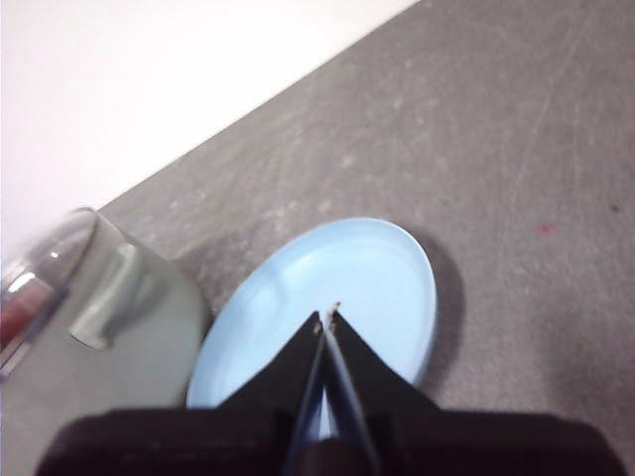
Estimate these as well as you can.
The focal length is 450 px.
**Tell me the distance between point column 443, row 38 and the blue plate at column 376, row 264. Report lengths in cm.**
33.9 cm

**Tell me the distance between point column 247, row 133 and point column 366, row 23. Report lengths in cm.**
25.7 cm

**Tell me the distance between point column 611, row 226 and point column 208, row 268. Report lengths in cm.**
38.8 cm

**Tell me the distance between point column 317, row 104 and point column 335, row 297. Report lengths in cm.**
37.6 cm

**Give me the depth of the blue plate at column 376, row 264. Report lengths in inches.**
13.1 in

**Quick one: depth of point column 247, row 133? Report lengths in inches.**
29.3 in

